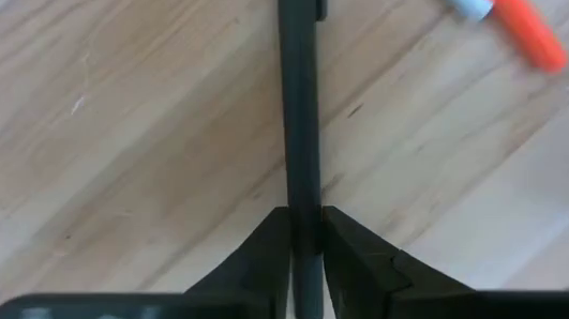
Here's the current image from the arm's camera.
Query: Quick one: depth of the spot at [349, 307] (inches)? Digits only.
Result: 3.1
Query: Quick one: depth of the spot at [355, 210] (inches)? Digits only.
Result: 4.5
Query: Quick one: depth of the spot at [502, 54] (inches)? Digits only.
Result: 4.4
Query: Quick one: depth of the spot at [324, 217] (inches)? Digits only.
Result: 3.9
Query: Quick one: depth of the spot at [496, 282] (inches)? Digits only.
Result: 5.3
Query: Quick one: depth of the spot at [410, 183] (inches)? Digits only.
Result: 4.6
